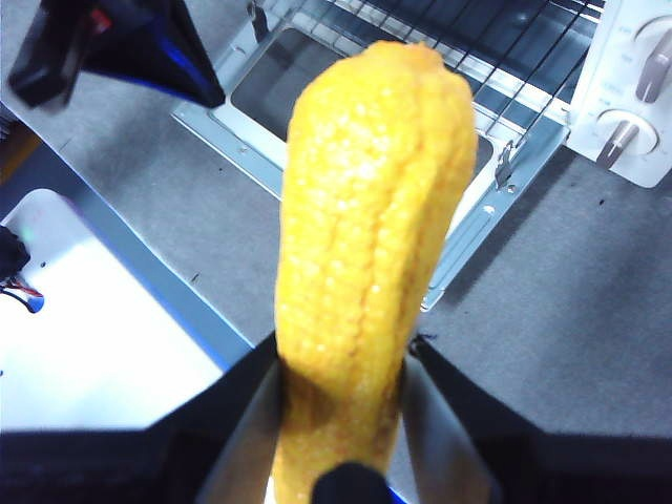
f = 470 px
**How far does the camera sit from pixel 55,64?**
20.8 cm

**need distance pixel 258,228 to pixel 398,464**
22.5 cm

**Pixel 419,67 is how far from the camera?**
8.8 cm

**Pixel 398,464 or pixel 258,228, farther from camera?**
Pixel 258,228

**What depth would a depth sensor at the camera report for pixel 77,370?**
42.7 cm

**How far back from the lens is pixel 13,478?**
5.3 cm

